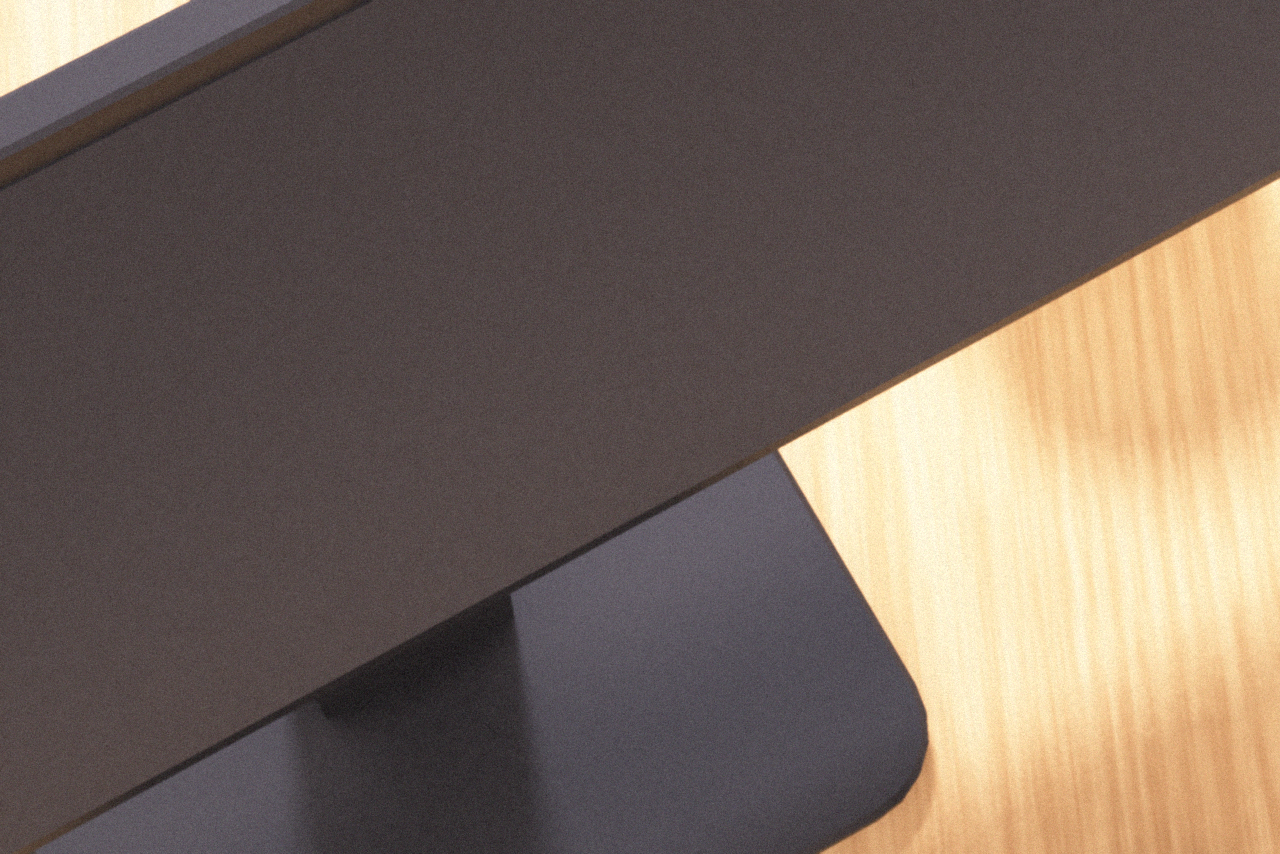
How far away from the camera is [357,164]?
1.653 ft

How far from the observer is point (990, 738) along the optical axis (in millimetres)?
877

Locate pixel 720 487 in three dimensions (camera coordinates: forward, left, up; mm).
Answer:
(886, -21, -16)

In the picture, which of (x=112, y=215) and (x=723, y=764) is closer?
(x=112, y=215)

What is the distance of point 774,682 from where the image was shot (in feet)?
2.859

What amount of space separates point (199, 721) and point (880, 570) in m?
0.211

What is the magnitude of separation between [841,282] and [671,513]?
0.620 ft

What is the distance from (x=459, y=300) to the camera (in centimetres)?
58.6

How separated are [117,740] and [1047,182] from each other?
0.234 m

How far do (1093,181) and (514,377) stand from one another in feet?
0.528

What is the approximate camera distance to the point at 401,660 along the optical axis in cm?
85.2

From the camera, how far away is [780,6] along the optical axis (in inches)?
21.14

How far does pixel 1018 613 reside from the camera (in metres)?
0.886

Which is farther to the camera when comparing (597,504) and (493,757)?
(493,757)

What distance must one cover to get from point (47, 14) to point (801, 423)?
267mm

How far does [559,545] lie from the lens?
30.89 inches

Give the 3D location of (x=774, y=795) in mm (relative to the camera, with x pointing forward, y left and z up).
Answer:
(863, -34, -94)

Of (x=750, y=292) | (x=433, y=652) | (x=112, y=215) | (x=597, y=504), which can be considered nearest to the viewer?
(x=112, y=215)

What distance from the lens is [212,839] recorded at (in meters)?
0.861

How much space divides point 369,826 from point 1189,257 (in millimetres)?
268

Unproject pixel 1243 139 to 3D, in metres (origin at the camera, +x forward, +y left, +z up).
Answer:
(0.775, -0.138, 0.066)

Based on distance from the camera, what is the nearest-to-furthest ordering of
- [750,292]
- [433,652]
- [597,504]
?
[750,292]
[597,504]
[433,652]

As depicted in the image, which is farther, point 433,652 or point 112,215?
point 433,652
